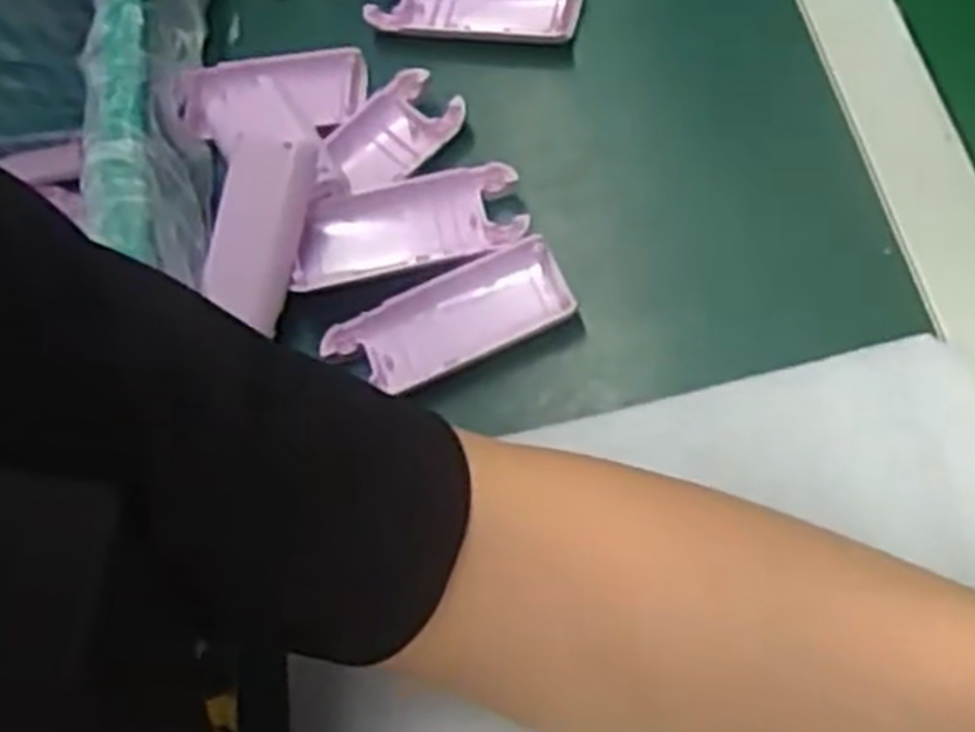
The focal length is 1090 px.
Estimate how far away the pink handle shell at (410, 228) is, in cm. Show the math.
Edges: (294, 269), (529, 216)
True size ≈ 10.7 cm
Size in the image = √((529 − 294)² + (269 − 216)²) = 241 px
Distance from the camera = focal length × true size / size in the image = 1090 × 10.7 / 241 = 48.4 cm
